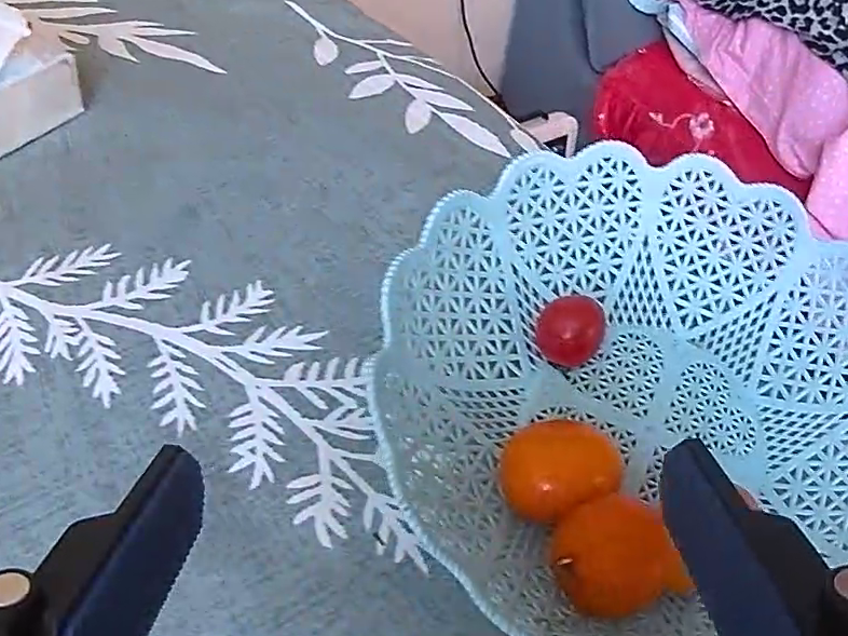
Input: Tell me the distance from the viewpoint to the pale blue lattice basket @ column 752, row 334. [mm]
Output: approximately 272 millimetres
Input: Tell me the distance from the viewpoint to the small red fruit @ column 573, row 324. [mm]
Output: approximately 253 millimetres
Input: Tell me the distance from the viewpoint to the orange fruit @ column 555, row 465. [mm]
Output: approximately 206 millimetres
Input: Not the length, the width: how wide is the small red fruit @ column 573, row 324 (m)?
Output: approximately 0.028 metres
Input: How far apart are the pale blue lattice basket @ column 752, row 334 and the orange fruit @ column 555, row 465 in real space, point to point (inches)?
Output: approximately 5.0 inches
